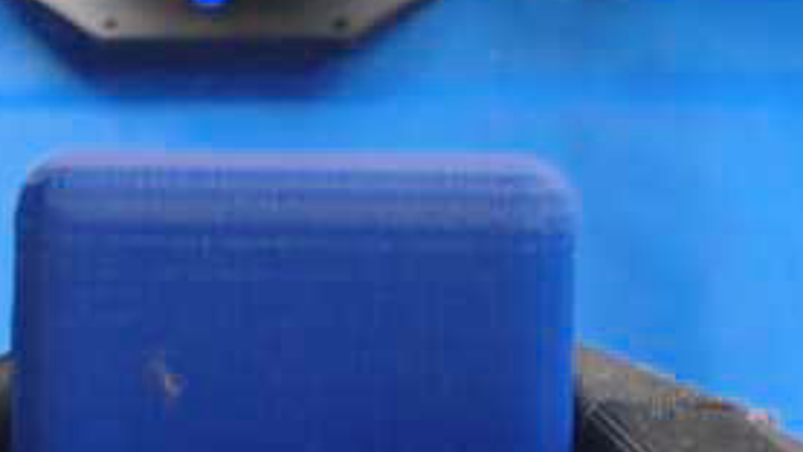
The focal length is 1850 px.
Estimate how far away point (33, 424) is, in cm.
13.9
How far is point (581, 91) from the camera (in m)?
0.620
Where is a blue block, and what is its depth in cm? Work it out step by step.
Location: (297, 424)
Edges: (12, 426), (571, 434)
Apparent size = sqrt((571 - 12)^2 + (434 - 426)^2) = 559 px
True size: about 4.2 cm
Distance = focal length * true size / apparent size = 1850 * 4.2 / 559 = 13.9 cm
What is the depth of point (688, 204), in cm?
58.5
